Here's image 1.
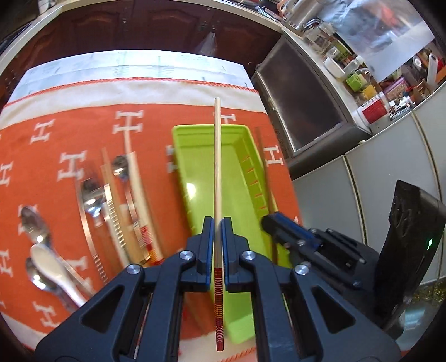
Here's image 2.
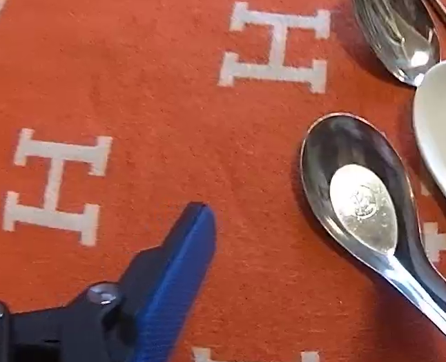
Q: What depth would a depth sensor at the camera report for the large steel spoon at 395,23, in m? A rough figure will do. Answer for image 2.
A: 0.16
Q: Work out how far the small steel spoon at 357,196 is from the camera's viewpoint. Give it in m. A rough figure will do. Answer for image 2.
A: 0.16
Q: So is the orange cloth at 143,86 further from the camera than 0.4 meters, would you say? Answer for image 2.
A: no
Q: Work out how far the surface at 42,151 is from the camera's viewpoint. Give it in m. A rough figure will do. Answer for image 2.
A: 0.18
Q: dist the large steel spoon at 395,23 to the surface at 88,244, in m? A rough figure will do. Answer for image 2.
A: 0.16
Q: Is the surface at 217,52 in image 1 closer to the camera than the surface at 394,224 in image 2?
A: no
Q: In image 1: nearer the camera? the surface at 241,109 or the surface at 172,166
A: surface at 172,166
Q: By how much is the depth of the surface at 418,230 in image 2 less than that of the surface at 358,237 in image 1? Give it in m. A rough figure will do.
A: 0.28
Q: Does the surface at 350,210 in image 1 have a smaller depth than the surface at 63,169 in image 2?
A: no
